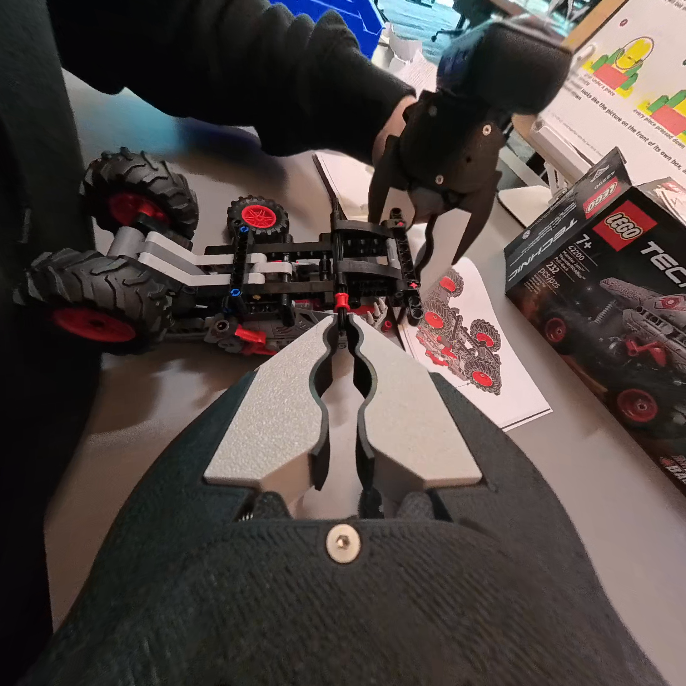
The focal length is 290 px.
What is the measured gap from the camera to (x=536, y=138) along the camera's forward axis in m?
0.367

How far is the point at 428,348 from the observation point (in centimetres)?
27.3

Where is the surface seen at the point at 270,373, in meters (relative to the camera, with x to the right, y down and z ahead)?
(-0.024, 0.010, 0.093)

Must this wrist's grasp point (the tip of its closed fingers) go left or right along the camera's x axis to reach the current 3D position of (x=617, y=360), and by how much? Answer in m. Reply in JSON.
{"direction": "right", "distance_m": 0.264}

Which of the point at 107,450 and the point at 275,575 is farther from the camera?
the point at 107,450

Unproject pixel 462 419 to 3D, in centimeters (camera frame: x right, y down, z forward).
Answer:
(3.2, 2.1, 7.8)

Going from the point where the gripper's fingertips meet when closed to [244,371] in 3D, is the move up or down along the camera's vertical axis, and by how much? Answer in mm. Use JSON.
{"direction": "down", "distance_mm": 36}

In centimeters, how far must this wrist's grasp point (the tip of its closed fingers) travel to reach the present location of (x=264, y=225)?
16.2

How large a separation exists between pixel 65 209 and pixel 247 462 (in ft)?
0.589

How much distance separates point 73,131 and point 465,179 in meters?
0.241

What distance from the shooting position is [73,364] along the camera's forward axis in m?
0.163

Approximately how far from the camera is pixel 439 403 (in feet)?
0.272

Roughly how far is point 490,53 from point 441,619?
18.8 centimetres

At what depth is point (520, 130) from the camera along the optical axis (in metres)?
0.386

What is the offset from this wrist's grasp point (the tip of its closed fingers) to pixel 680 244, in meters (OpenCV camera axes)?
(0.259, -0.061, 0.068)

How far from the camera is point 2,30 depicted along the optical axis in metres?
0.116

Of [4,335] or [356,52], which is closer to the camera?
[4,335]

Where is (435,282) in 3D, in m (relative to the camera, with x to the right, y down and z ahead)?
(0.077, -0.050, 0.240)

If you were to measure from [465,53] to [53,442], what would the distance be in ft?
0.956

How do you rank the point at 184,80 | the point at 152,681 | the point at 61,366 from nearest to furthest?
the point at 152,681, the point at 61,366, the point at 184,80

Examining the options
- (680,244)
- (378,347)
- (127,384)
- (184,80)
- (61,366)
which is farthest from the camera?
(184,80)

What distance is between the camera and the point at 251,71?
249mm

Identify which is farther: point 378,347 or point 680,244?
point 680,244

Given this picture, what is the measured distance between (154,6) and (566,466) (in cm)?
50.0

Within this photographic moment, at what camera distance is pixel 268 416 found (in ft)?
0.257

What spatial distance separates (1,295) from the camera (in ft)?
0.398

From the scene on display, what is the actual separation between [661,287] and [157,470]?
1.169ft
